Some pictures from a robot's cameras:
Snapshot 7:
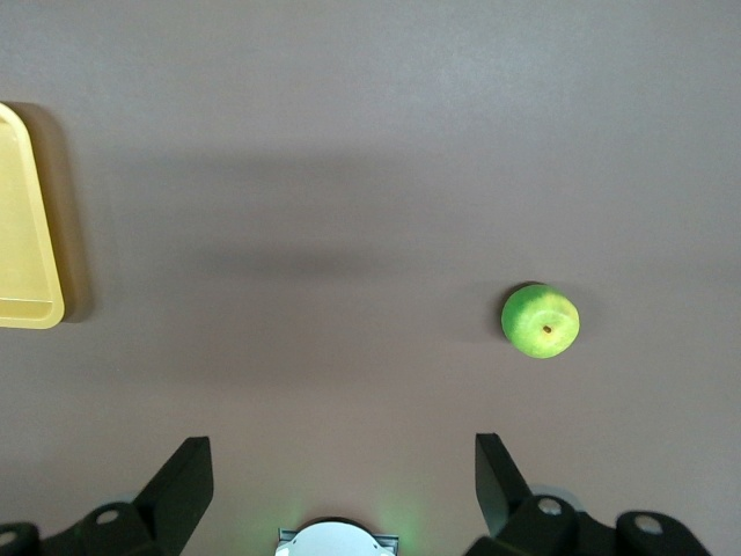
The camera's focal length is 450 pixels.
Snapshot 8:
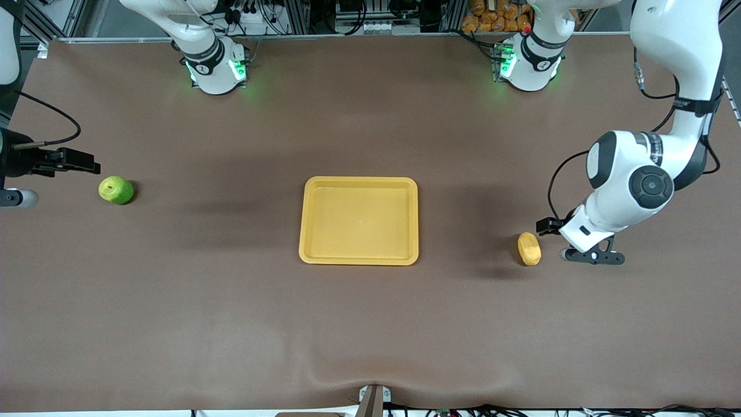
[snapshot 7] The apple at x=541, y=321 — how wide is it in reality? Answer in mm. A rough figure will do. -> 81 millimeters
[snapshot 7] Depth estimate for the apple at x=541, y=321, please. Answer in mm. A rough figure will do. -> 480 millimeters
